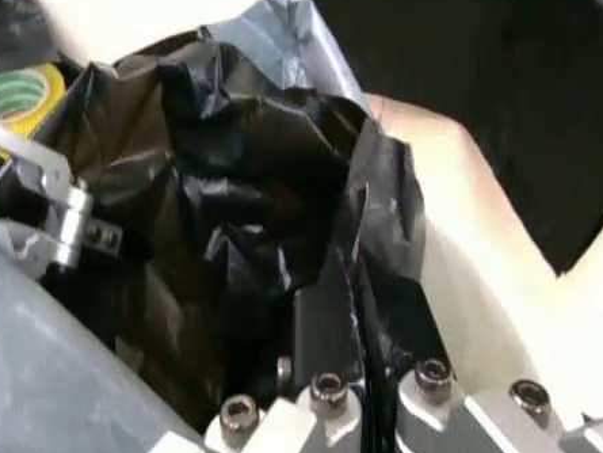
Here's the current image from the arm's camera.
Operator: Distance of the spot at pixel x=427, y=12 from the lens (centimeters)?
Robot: Somewhere near 34.2 cm.
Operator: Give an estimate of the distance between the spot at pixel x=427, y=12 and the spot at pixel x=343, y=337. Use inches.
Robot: 11.4 in or so.
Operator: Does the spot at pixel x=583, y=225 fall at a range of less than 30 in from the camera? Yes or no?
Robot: yes
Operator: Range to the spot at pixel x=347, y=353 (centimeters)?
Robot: I'd estimate 10.0 cm.
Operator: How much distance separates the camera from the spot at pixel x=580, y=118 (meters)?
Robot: I'd say 0.270 m.
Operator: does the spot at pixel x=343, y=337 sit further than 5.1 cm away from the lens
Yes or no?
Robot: yes
